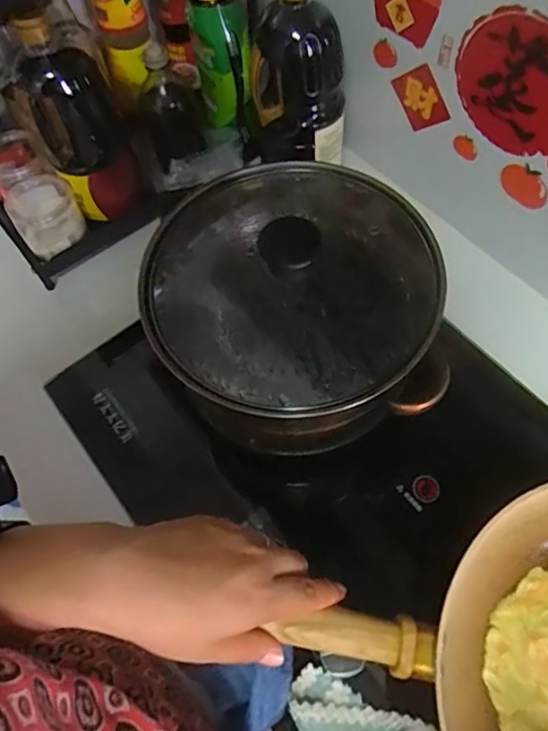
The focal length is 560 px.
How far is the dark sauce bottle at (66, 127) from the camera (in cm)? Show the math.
Edges: (12, 17), (127, 210)
Physical span ~ 25.4 cm
Span in the image = sqrt((127 - 12)**2 + (210 - 17)**2) = 225 px
Depth = focal length * physical span / span in the image = 560 * 25.4 / 225 = 63.2 cm
